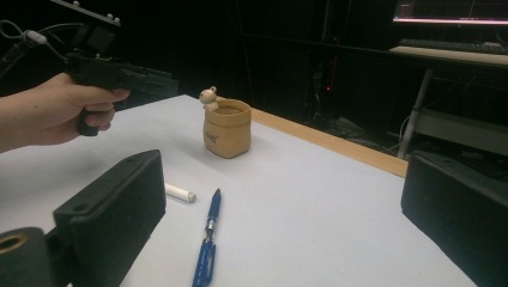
1. Give me the width of the cup seen at (225,128), please. Answer in a sentence.
In reality, the cup seen at (225,128) is 7.5 centimetres wide.
2. ok so the pen seen at (206,238) and the cup seen at (225,128), which one is further away from the camera in this shot
Answer in a sentence.
Ranking the pen seen at (206,238) and the cup seen at (225,128) by depth, the farther comes out as the cup.
3. What is the direct line distance between the pen seen at (206,238) and the cup seen at (225,128)? Answer in a sentence.
The 3D distance between the pen seen at (206,238) and the cup seen at (225,128) comes to 18.0 centimetres.
